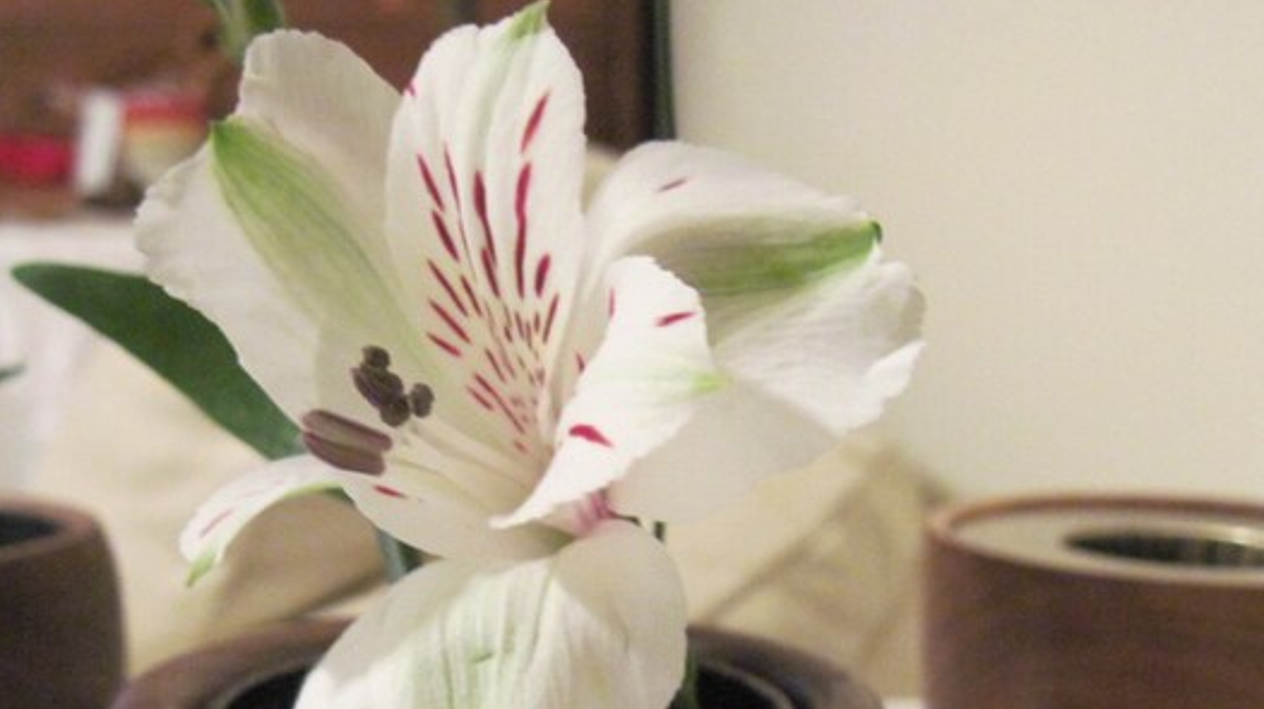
What distance separates the green leaf at (169, 347) from the camera (cm)? Round it.
Answer: Estimated at 30cm.
How far away from the viewer does the white flower petal at (493, 217) sit (cm)? Round it.
Answer: It's about 27cm away.
What's the camera depth reading for the white alstroemeria flower (cm)? Round it.
Answer: About 28cm from the camera.
